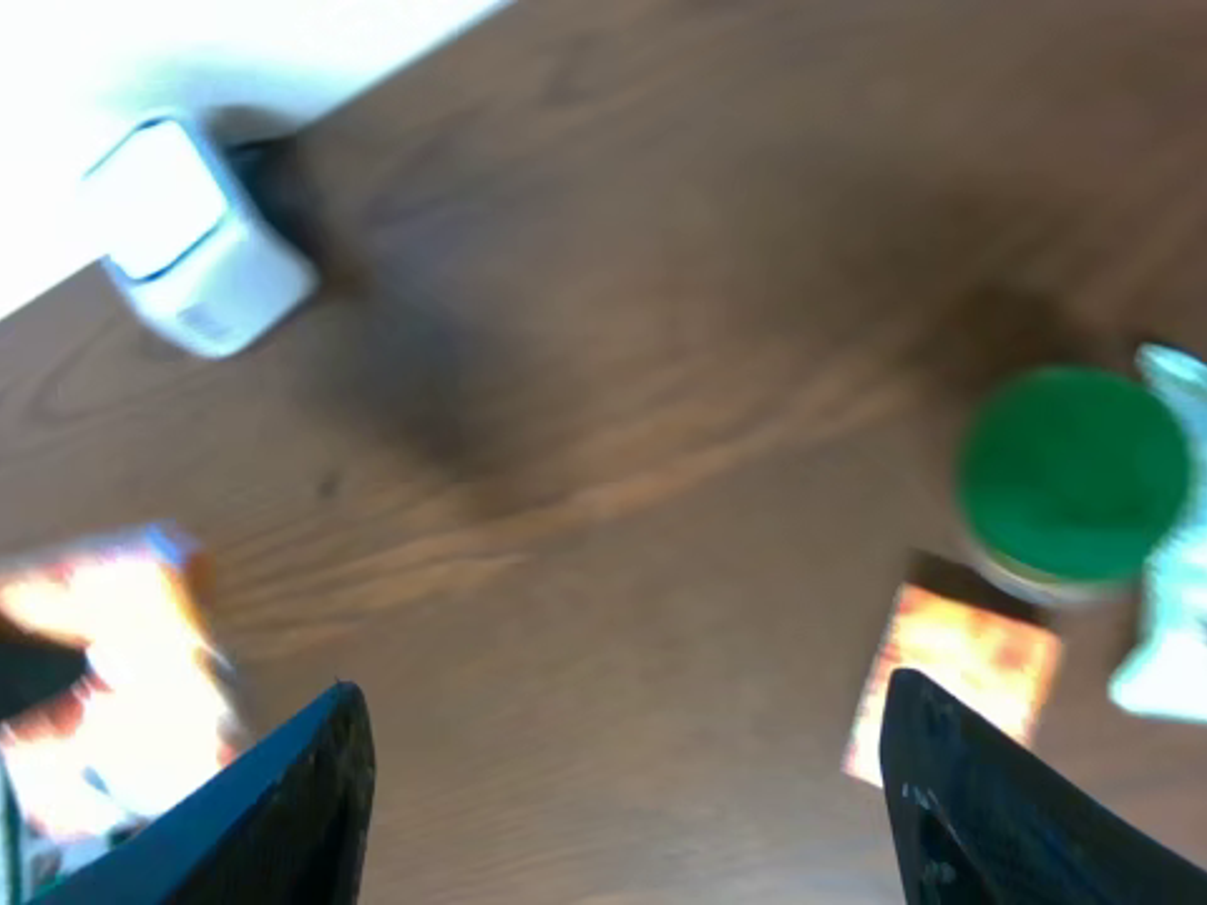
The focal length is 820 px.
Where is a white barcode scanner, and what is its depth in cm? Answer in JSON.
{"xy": [207, 272], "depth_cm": 47.2}
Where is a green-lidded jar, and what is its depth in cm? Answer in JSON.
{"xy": [1074, 456], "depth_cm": 24.5}
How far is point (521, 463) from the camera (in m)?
0.42
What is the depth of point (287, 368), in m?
0.50
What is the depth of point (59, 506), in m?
0.55
